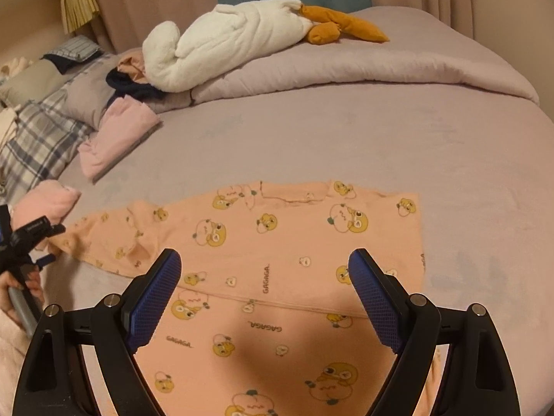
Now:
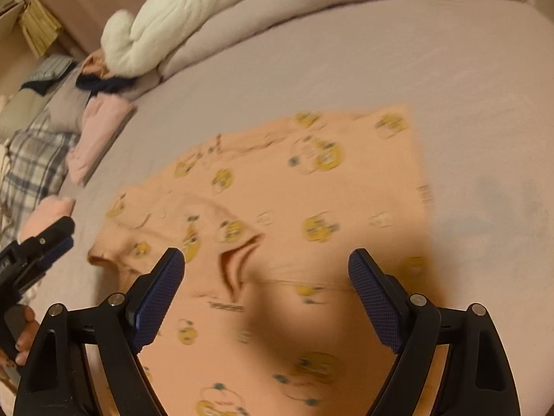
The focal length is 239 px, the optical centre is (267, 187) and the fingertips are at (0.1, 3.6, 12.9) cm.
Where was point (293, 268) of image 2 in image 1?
[327, 300]
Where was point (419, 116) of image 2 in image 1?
[425, 203]
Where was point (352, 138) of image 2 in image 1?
[376, 212]
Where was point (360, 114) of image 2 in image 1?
[382, 193]
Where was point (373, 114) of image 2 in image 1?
[393, 196]
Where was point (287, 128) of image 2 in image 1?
[326, 193]
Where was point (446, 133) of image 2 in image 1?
[442, 218]
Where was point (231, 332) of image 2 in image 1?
[269, 347]
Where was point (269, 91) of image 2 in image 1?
[307, 152]
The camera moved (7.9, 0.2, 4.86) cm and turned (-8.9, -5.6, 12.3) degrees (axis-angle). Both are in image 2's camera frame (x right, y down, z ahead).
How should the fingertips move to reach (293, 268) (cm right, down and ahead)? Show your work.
In image 1: (327, 300)
Lens distortion: too large to triangulate
Estimated depth: about 16.9 cm
Right of the camera: about 1.9 cm
Down from the camera: about 6.0 cm
From the fingertips = (right, down, depth) - fingertips = (1.9, 6.0, 16.9) - (0.1, 3.6, 12.9) = (1.8, 2.4, 4.0) cm
Between the fingers? no
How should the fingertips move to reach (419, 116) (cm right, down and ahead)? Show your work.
In image 1: (425, 203)
Lens distortion: too large to triangulate
Estimated depth: about 18.8 cm
Right of the camera: about 14.6 cm
Down from the camera: about -6.8 cm
From the fingertips = (right, down, depth) - fingertips = (14.6, -6.8, 18.8) - (0.1, 3.6, 12.9) = (14.5, -10.4, 5.9) cm
Between the fingers? no
